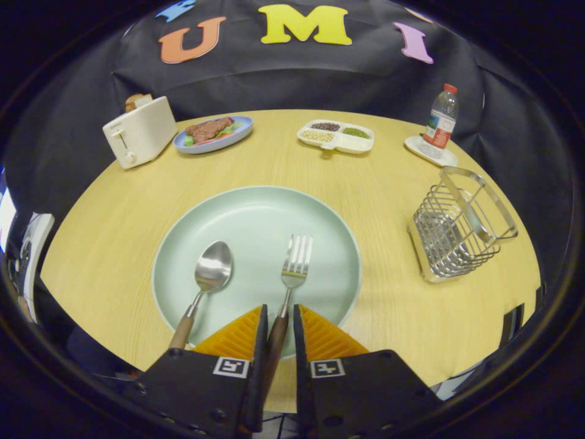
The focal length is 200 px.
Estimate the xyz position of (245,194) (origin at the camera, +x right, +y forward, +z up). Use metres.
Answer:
(-0.057, 0.230, 0.034)

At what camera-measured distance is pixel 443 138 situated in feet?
0.969

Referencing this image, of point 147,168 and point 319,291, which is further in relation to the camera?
point 147,168

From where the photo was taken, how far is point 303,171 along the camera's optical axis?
1.009 ft

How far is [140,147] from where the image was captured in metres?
0.320

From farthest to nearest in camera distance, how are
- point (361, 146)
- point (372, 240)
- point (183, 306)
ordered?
point (361, 146), point (372, 240), point (183, 306)

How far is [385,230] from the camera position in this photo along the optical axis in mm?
219

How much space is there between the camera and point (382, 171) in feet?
0.996

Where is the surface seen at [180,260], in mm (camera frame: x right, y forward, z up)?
(-120, 181, -50)

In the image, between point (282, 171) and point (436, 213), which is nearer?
point (436, 213)

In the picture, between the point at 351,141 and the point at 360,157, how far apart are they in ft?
0.187

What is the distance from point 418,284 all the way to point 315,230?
0.441ft

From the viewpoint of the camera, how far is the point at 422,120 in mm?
620

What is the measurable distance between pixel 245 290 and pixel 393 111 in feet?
2.904

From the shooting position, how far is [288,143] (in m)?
0.383

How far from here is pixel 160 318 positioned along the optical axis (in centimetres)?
14.7

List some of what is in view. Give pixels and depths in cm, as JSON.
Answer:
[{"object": "plate", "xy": [254, 213], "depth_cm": 23.0}, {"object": "fork", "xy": [293, 268], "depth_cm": 18.5}]

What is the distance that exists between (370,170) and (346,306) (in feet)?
0.839
